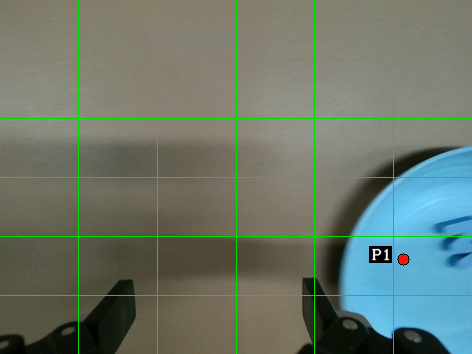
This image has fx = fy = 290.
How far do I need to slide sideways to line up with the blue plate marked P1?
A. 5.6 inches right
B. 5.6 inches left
A

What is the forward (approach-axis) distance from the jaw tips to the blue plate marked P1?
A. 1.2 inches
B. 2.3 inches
B

